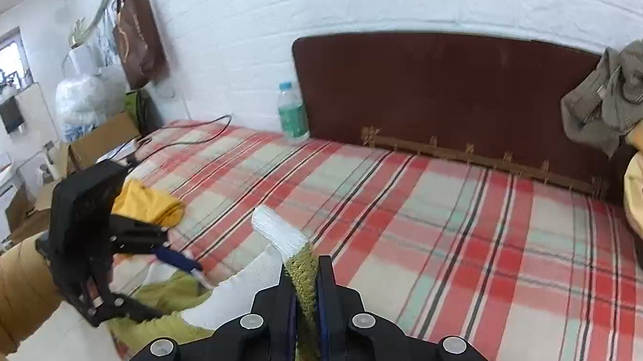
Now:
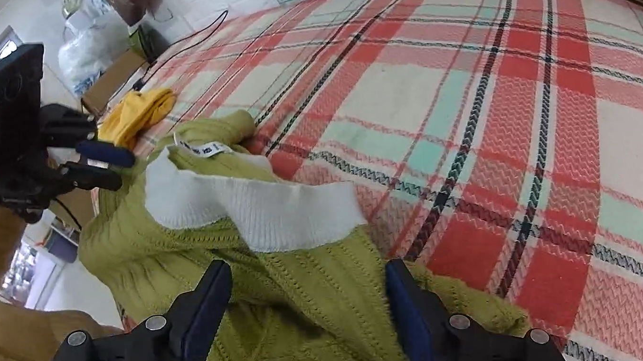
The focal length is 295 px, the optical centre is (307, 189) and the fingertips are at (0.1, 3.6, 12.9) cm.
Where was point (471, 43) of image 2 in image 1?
[440, 249]
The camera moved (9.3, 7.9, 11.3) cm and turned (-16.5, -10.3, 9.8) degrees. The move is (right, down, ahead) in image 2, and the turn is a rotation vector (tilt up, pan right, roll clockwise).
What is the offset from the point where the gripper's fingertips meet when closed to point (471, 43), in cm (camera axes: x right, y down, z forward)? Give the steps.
Match in image 1: (440, 249)
Lens distortion: too large to triangulate
Depth ≈ 21.2 cm
Right of the camera ≈ 14.8 cm
Down from the camera ≈ -13.2 cm
From the fingertips = (right, down, depth) - fingertips = (14.8, -13.2, 21.2) - (0.1, 3.6, 12.9) = (14.7, -16.8, 8.3) cm
Between the fingers? no
